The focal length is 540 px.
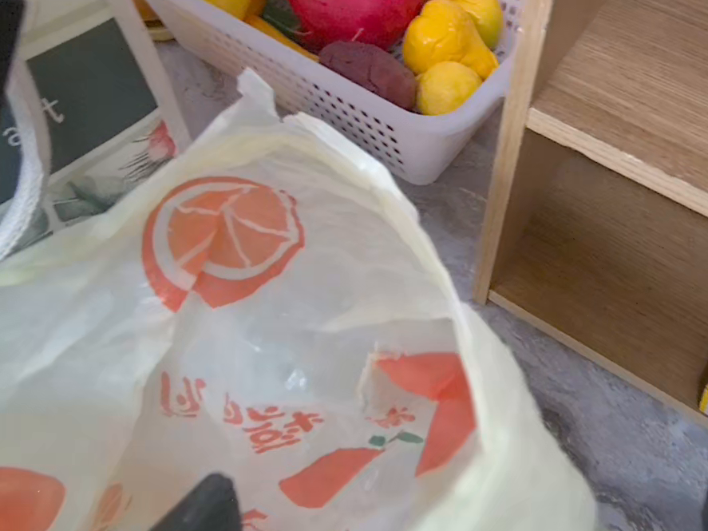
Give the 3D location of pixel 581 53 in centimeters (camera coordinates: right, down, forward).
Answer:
(10.6, -9.3, 22.8)

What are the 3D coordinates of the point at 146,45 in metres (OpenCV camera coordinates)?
(-0.114, -0.119, 0.323)

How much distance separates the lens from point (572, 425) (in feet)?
1.04

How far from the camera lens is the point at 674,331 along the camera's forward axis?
1.033 ft

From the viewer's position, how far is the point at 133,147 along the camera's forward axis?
0.36 meters

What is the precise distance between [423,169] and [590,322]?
151mm

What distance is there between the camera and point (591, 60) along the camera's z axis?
0.23m

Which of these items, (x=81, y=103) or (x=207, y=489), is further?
(x=81, y=103)

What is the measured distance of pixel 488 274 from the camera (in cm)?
32.7

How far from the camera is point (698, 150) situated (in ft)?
0.64

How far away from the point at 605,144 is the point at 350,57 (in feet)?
0.77

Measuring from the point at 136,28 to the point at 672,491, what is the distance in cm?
38.7

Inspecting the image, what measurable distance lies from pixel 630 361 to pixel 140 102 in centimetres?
32.9

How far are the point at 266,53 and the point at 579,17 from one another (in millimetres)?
206

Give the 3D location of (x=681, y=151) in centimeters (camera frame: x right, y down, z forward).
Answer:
(13.4, -4.3, 19.6)

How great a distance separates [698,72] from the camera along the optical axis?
0.22 metres

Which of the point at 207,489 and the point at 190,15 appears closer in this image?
the point at 207,489

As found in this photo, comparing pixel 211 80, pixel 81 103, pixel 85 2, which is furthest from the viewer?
pixel 211 80

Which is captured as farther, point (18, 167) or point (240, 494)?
point (18, 167)

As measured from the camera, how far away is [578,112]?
0.689 feet

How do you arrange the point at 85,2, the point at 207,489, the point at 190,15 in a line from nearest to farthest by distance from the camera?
the point at 207,489
the point at 85,2
the point at 190,15

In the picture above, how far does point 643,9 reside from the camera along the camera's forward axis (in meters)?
0.24

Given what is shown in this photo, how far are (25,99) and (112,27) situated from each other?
54 mm
